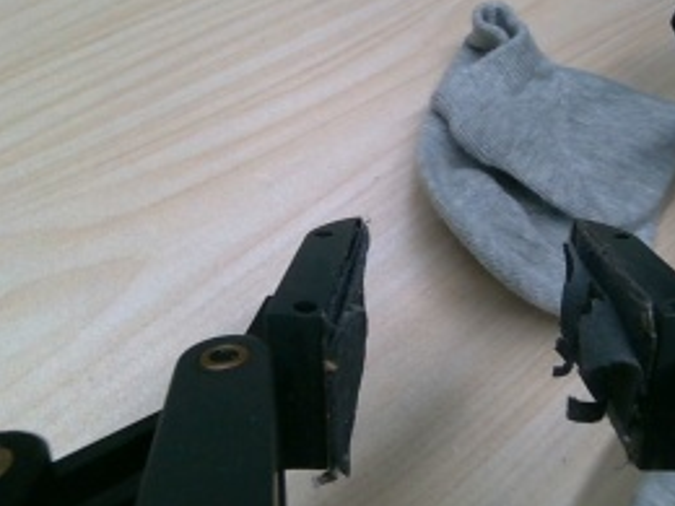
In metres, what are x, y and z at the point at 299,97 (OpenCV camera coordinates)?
(-0.011, -0.050, 0.181)

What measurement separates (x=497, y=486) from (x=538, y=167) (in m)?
0.079

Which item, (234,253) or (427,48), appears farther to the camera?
(427,48)

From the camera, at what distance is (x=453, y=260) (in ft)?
0.497

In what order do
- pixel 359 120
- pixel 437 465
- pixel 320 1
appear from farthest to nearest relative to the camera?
pixel 320 1, pixel 359 120, pixel 437 465

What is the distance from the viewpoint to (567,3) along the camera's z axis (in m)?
0.208

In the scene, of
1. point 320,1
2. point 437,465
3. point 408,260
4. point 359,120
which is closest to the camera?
point 437,465

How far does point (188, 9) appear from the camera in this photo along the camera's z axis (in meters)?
0.202

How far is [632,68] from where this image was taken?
19.0 centimetres

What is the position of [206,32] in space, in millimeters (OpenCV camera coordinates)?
(-44, -75, 196)

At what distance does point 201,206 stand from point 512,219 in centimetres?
8.4

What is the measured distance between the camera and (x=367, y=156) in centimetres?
16.9

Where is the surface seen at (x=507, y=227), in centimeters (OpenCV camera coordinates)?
(4.4, -0.7, 14.0)

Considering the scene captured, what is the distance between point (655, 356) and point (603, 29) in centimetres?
17.8

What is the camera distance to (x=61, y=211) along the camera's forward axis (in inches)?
6.30

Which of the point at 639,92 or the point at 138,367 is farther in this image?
the point at 639,92

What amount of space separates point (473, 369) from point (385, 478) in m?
0.033

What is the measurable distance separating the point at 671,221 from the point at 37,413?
0.173 metres

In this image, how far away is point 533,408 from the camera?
131 millimetres

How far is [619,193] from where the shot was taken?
0.484 feet

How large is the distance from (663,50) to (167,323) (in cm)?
19.5

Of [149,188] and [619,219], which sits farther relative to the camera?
[149,188]

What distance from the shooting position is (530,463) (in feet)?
0.410
